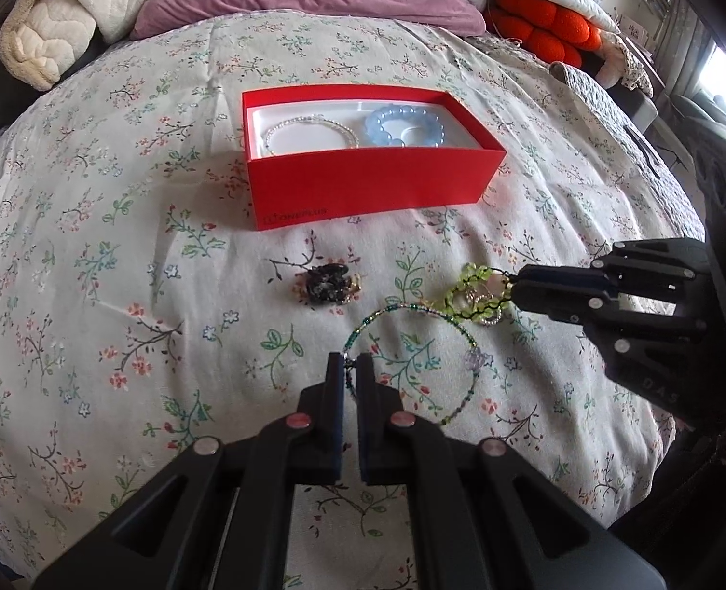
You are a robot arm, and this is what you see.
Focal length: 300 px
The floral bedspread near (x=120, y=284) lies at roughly 5 inches from the camera.
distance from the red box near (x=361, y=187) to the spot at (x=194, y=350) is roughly 5 inches
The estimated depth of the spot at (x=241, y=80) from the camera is 10 inches.
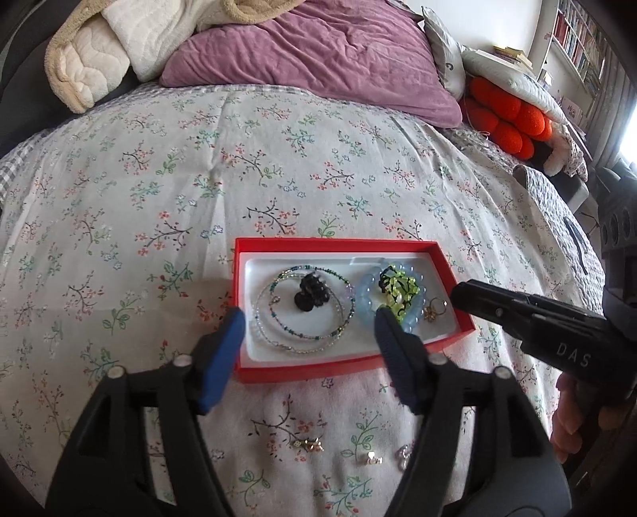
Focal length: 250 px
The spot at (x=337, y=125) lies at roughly 14 inches from the camera.
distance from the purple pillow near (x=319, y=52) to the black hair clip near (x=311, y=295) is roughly 22 inches
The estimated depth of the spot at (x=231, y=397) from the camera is 6 inches.
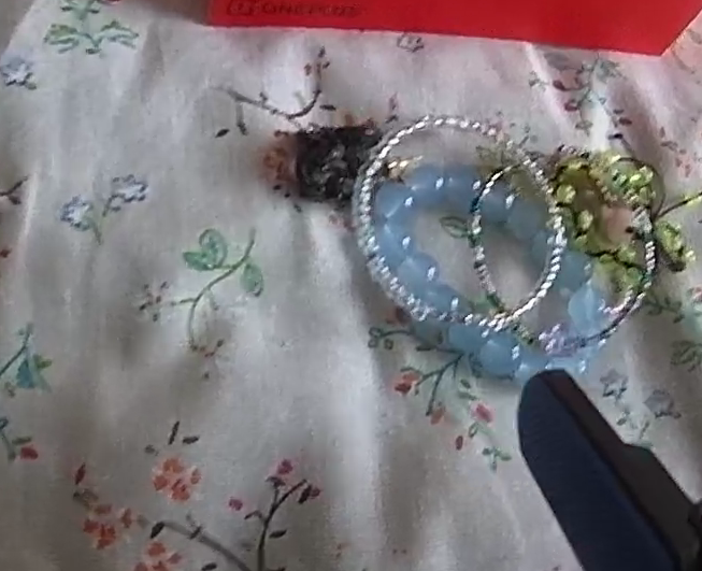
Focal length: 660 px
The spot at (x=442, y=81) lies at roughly 8 inches from the camera.
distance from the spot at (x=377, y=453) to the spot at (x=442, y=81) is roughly 4 inches
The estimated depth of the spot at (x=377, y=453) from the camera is 6 inches.
